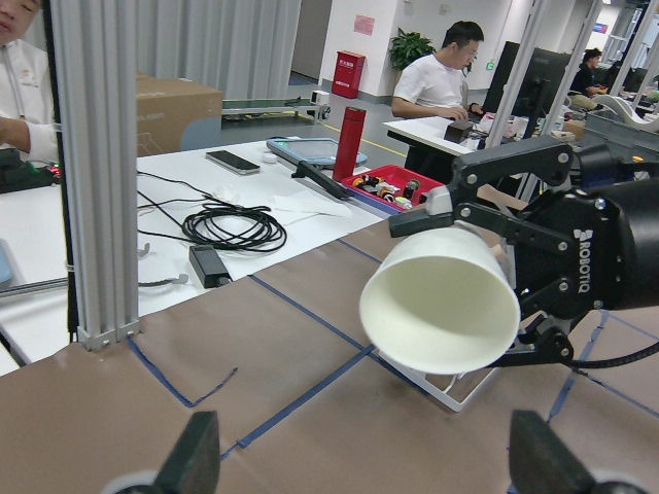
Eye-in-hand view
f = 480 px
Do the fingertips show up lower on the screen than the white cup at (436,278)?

yes

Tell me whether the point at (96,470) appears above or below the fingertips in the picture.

below

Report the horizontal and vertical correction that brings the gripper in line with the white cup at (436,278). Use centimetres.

right: 5.5 centimetres, up: 2.0 centimetres

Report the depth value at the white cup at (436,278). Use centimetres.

31.6 centimetres

